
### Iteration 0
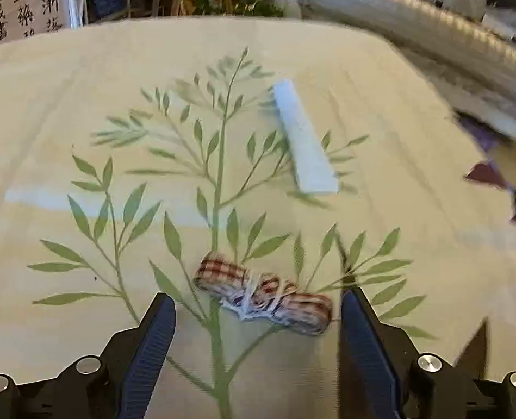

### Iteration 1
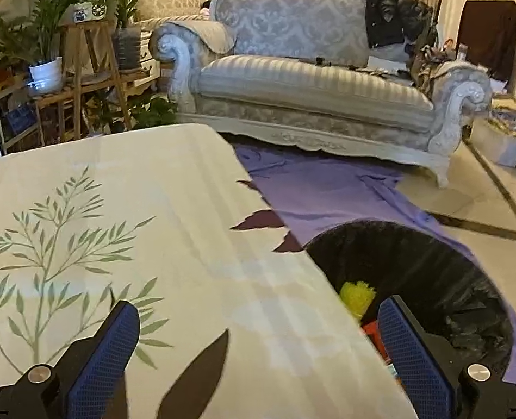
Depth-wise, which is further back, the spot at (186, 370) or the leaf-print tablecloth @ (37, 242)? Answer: the leaf-print tablecloth @ (37, 242)
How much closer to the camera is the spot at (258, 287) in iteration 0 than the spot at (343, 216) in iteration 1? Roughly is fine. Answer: 1.26 m
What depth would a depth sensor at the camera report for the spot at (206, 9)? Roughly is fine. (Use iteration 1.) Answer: ~3.59 m
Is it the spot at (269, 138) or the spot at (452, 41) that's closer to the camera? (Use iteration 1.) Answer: the spot at (269, 138)
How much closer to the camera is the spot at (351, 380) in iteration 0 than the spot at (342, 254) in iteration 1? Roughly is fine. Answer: 0.31 m
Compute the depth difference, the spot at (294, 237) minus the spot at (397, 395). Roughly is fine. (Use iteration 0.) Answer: ~0.09 m
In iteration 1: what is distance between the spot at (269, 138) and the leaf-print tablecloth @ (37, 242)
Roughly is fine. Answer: ~1.62 m
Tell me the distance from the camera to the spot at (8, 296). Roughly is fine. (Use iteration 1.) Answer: ~0.20 m
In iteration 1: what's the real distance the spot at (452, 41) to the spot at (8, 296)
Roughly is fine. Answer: ~4.96 m
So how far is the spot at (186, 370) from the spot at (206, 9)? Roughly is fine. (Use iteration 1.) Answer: ~4.33 m
